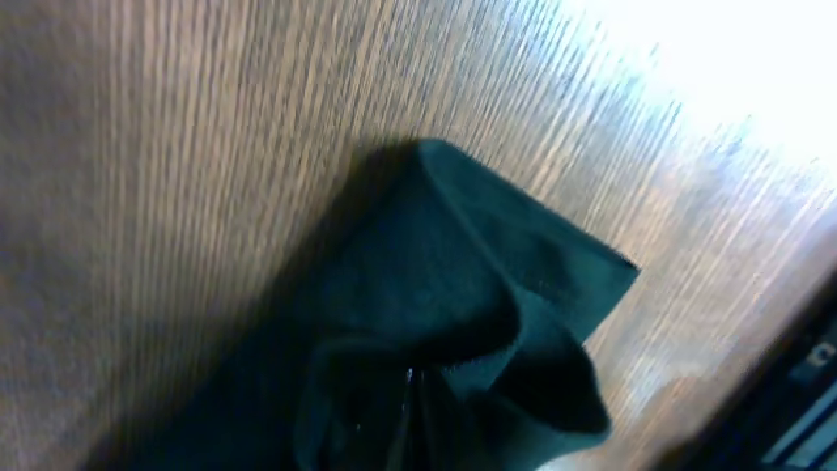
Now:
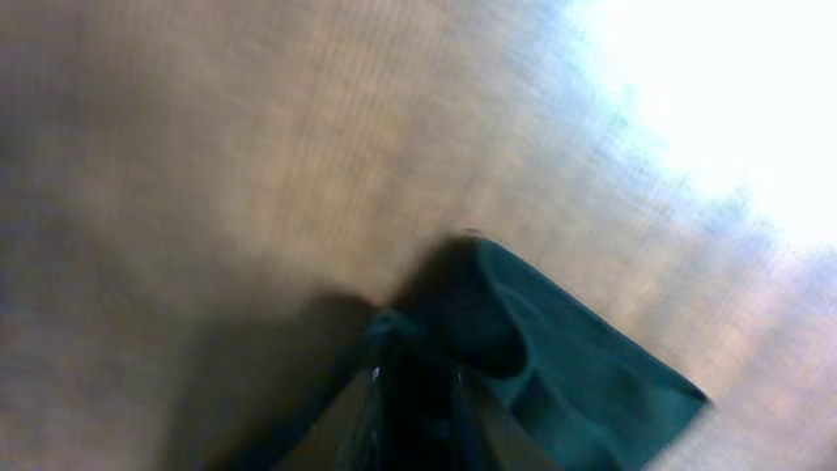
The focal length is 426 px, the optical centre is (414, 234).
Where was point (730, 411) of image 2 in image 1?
[659, 279]
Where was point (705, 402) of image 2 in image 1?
[636, 270]
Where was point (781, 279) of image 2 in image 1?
[703, 131]
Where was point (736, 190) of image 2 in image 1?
[653, 28]
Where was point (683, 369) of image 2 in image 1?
[611, 237]
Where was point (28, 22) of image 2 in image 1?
out of view
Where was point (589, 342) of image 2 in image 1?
[508, 209]
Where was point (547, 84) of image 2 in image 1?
out of view
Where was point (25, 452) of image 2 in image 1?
out of view
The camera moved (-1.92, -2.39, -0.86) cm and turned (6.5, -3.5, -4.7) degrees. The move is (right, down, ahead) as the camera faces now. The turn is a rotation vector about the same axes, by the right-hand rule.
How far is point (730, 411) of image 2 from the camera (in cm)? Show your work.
Same point in image 1: (659, 279)
Lens distortion: small
Without the rotation = (659, 279) rotated by (-6.5, 3.5, 4.7) degrees = (694, 354)
Disparity in y = 354 − 411 = -57 px
Pixels from centre = 354 − 234 = 120 px
Depth = (focal length × move down − pixels from centre × move ahead) ÷ disparity = (426 × (-2.39) − 120 × (-0.86)) ÷ (-57) = (-1018.14 − (-103.2)) ÷ (-57) = -914.94 ÷ (-57) = 16.1 cm
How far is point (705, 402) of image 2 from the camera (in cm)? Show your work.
Same point in image 1: (636, 270)
Lens distortion: small
Without the rotation = (636, 270) rotated by (-6.5, 3.5, 4.7) degrees = (669, 342)
Disparity in y = 342 − 402 = -60 px
Pixels from centre = 342 − 234 = 108 px
Depth = (focal length × move down − pixels from centre × move ahead) ÷ disparity = (426 × (-2.39) − 108 × (-0.86)) ÷ (-60) = (-1018.14 − (-92.88)) ÷ (-60) = -925.26 ÷ (-60) = 15.4 cm
